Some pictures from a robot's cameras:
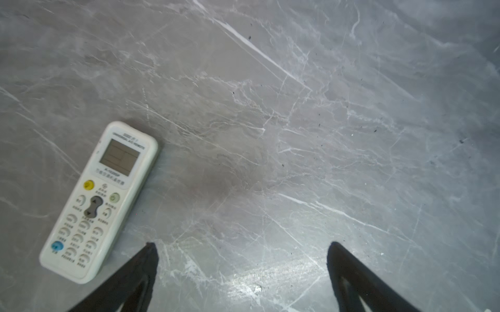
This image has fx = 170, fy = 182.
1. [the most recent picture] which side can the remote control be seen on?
Left.
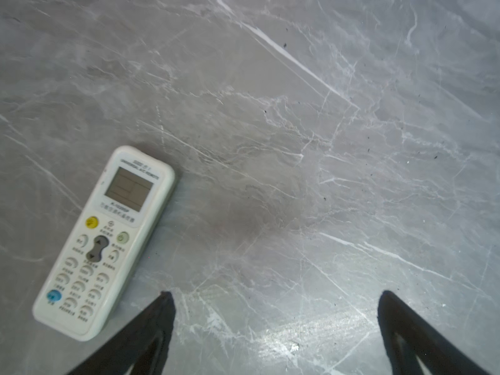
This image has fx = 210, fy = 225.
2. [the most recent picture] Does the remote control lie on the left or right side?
Left.
